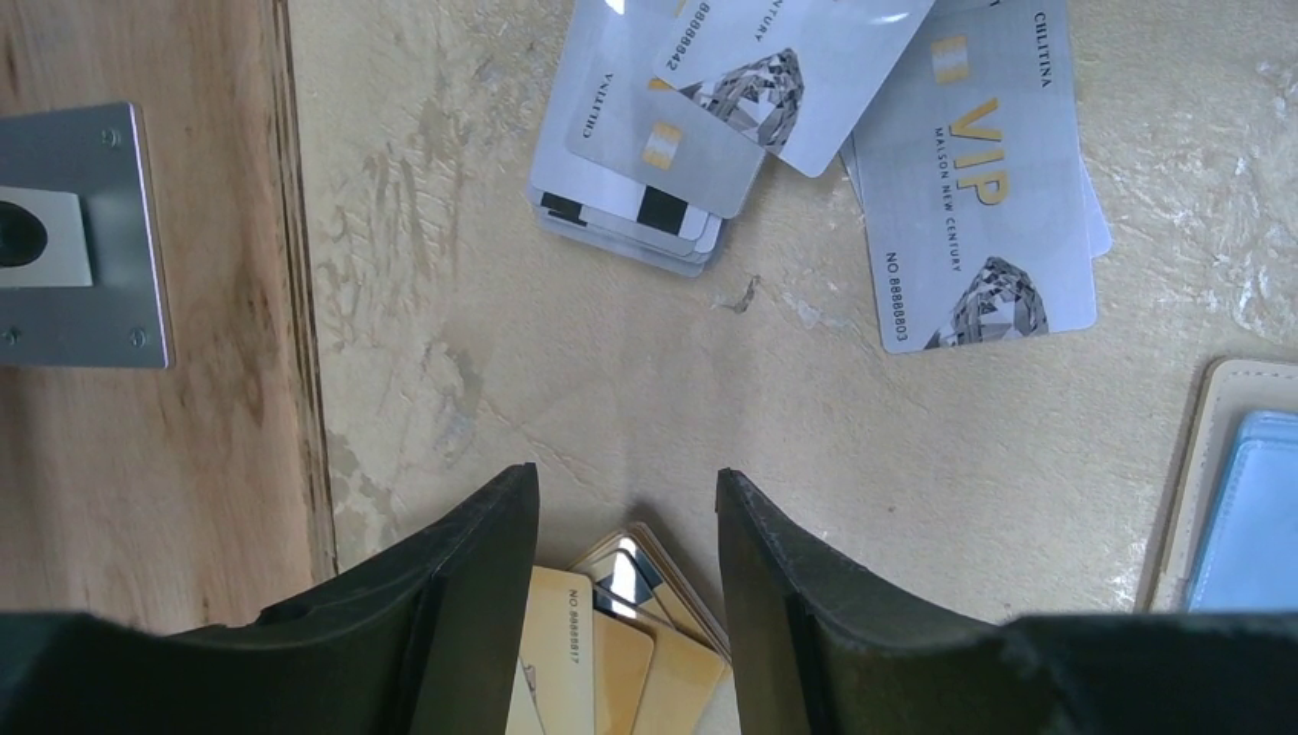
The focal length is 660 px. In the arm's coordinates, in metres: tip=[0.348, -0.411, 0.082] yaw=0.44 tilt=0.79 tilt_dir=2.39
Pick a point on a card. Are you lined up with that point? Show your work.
Card: pixel (776, 62)
Going straight down, the gripper lands at: (703, 427)
Offset right in the picture ≈ 0.024 m
Offset up in the picture ≈ 0.099 m
Picture right, in the arm's axes = (cos(yaw), sin(yaw)) = (cos(0.44), sin(0.44)) = (0.905, 0.426)
Picture up, in the arm's axes = (-sin(yaw), cos(yaw)) = (-0.426, 0.905)
Move = offset right × picture right + offset up × picture up = 0.024 × (0.905, 0.426) + 0.099 × (-0.426, 0.905) = (-0.020, 0.100) m
New position = tip + move = (0.348, -0.411) + (-0.020, 0.100) = (0.328, -0.311) m
Length of the move = √((-0.020)² + 0.100²) = 0.102 m
Lined up (within 0.02 m)? 0.102 ≥ 0.02, so no
